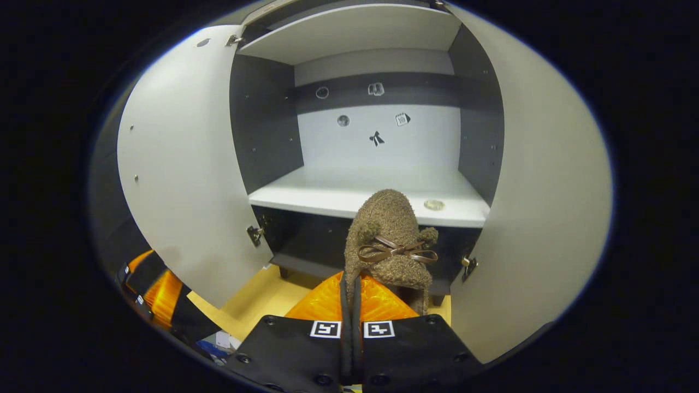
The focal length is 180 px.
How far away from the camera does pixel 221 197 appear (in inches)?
10.80

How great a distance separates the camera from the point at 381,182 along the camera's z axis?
382 mm

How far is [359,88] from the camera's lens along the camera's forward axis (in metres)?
0.402

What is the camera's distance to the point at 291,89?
1.417 feet

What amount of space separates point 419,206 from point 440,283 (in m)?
0.199

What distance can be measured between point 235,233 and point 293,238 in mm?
195

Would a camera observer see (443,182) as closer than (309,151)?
Yes

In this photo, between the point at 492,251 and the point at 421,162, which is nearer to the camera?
the point at 492,251

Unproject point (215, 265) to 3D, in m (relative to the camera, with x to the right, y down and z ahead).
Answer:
(-0.270, 0.147, 0.249)

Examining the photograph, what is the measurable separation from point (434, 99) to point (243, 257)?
65.4 centimetres

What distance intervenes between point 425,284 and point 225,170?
379mm

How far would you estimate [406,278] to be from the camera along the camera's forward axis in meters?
0.117

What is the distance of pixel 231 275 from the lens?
0.921 feet

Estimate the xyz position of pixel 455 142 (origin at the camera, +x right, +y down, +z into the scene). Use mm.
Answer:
(290, -182, 398)

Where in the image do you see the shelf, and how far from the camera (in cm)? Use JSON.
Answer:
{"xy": [338, 194], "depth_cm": 34.0}

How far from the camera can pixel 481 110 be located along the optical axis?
212 millimetres

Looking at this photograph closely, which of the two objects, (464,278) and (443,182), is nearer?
(464,278)

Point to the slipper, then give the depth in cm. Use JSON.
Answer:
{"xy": [389, 237], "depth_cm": 14.6}

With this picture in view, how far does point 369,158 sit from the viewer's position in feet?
1.654
